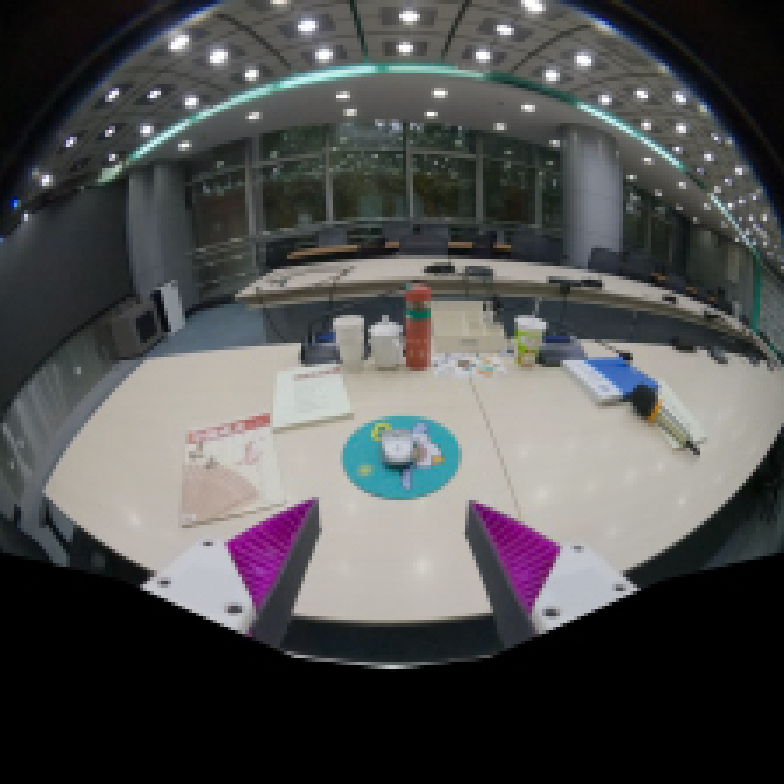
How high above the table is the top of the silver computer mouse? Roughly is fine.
4 centimetres.
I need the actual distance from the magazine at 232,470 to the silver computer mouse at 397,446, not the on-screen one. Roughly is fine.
32 centimetres.
